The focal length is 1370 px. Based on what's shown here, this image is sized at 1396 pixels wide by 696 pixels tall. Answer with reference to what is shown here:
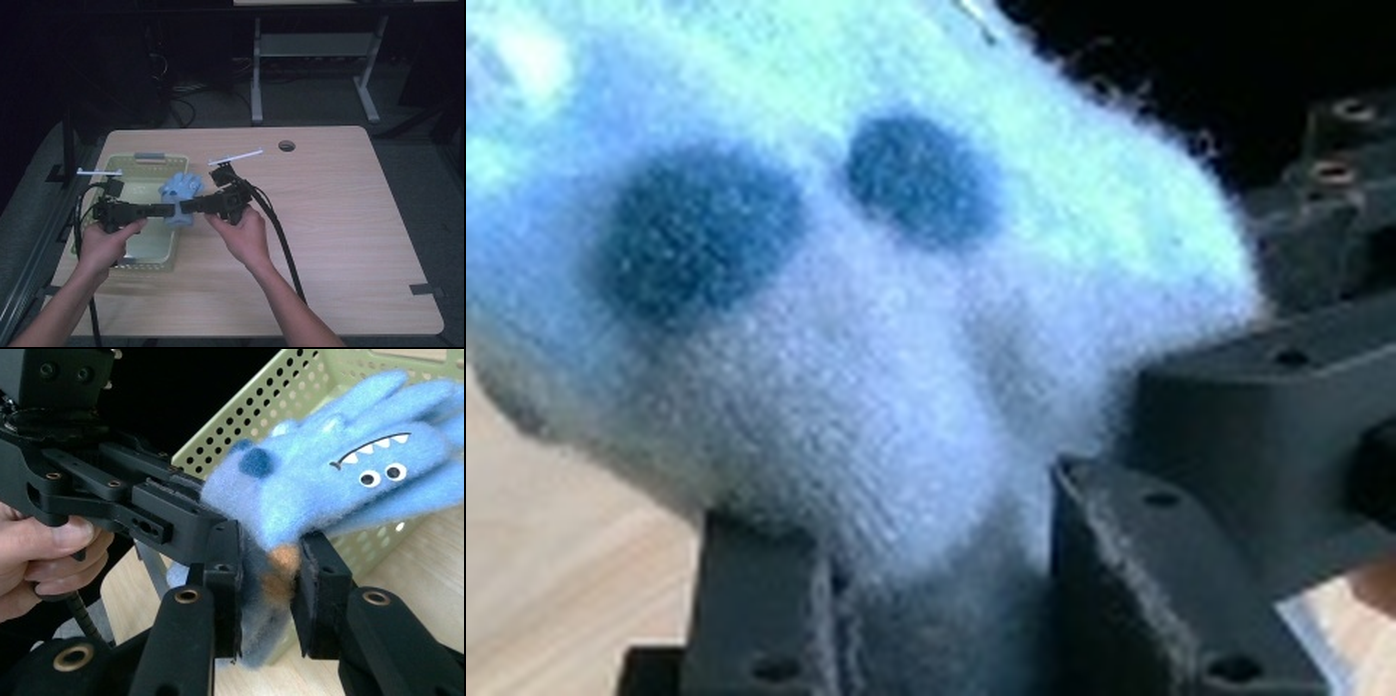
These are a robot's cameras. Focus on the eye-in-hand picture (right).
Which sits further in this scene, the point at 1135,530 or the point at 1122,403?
the point at 1122,403

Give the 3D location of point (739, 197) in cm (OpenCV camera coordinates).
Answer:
(-1.2, -0.9, 8.5)

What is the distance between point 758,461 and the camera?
80 mm

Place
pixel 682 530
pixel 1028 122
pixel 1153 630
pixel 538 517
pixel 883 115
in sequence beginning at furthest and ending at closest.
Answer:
pixel 682 530
pixel 538 517
pixel 1028 122
pixel 883 115
pixel 1153 630

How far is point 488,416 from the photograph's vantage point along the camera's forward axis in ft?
0.955

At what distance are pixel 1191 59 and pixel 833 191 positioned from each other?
1.991 feet

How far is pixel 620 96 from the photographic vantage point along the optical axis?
0.292 feet

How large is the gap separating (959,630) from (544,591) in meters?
0.213

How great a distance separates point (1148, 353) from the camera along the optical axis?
0.109 m

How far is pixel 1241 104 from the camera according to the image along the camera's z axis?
66.6 centimetres

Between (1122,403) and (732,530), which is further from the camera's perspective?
(1122,403)

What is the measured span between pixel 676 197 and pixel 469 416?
0.220 metres

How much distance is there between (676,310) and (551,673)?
206 millimetres

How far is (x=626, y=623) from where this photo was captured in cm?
28.8

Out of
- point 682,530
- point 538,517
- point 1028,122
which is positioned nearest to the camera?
point 1028,122

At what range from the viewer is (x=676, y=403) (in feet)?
0.266

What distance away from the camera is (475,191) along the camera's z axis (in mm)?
83

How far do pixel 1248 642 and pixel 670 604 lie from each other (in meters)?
0.248

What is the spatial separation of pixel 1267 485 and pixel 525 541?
20.2 centimetres

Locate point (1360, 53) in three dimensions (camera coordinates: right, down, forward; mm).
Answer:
(190, -130, 640)

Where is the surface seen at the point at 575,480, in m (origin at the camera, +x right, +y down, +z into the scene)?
(-0.080, 0.030, 0.301)

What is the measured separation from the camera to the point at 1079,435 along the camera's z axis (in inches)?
3.97
